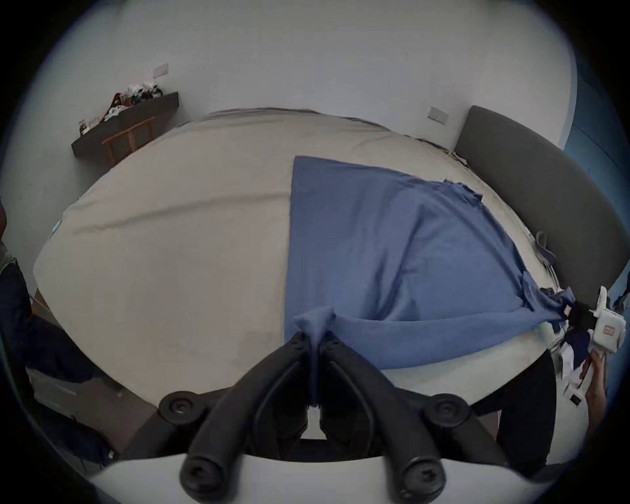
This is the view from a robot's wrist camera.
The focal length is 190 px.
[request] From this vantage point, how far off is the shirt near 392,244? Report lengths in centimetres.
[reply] In camera coordinates, the shirt near 392,244 has a depth of 27.2 cm.
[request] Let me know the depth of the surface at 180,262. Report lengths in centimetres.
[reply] The surface at 180,262 appears at a camera distance of 20.3 cm.
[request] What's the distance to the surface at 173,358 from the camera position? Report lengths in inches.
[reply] Relative to the camera, the surface at 173,358 sits at a depth of 5.2 in.
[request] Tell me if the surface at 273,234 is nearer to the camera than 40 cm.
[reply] yes
